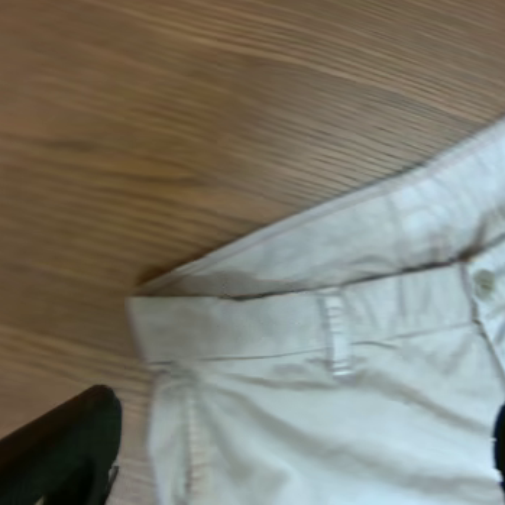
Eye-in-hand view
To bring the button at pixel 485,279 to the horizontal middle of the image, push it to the left.
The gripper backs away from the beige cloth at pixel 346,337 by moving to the left.
